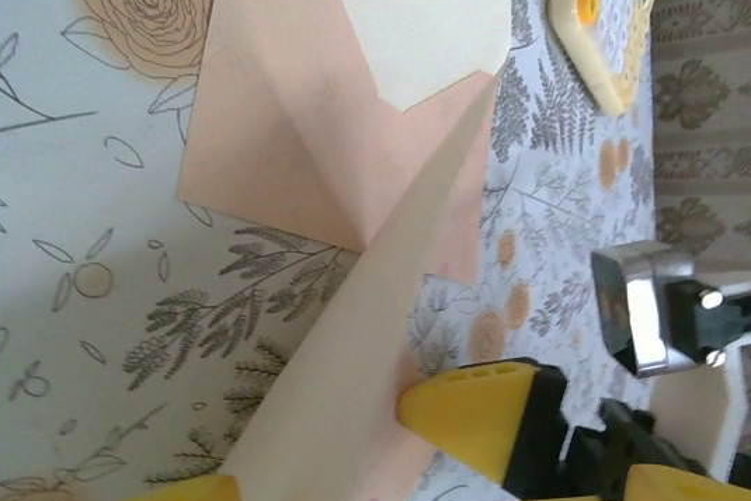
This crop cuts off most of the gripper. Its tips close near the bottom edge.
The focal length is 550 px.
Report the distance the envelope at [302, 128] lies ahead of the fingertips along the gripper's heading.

Estimated 12.4 centimeters.

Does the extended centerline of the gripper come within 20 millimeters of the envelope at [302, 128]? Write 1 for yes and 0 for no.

0

